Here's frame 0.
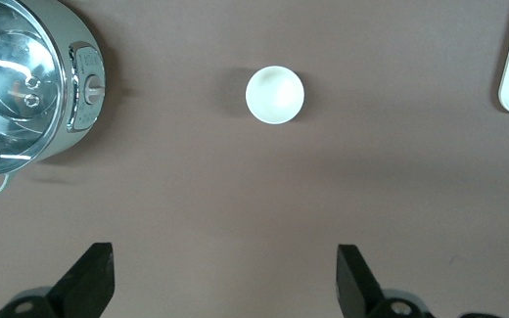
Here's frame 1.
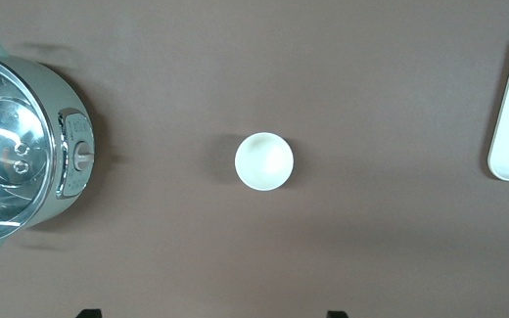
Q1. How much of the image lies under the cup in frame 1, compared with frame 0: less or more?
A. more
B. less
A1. B. less

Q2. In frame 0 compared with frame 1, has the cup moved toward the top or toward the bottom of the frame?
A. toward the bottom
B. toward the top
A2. B. toward the top

